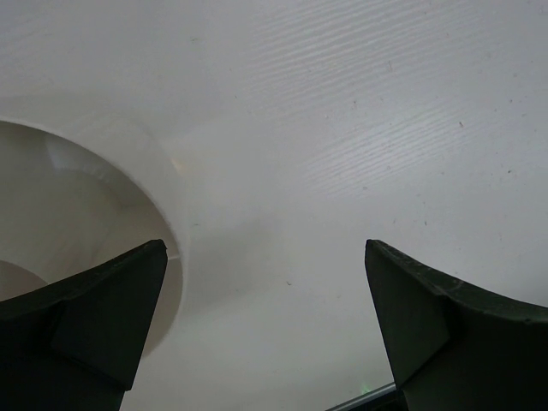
Who is nearer to the camera, point (x=497, y=311) or point (x=523, y=164)?
Answer:
point (x=497, y=311)
Who is nearer to the camera, point (x=129, y=174) or point (x=362, y=217)?
Answer:
point (x=129, y=174)
Who is nearer to the camera, point (x=205, y=191) or point (x=65, y=364)?
Answer:
point (x=65, y=364)
